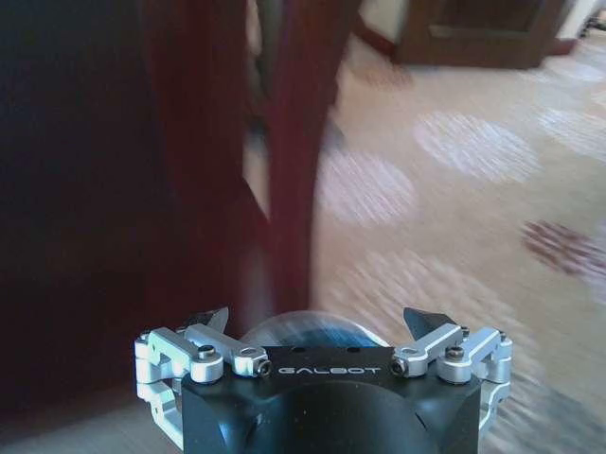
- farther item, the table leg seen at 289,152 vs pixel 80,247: Pixel 80,247.
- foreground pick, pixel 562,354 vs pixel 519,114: Pixel 562,354.
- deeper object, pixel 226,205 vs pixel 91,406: Pixel 226,205.
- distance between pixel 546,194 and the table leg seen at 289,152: 42.2 inches.
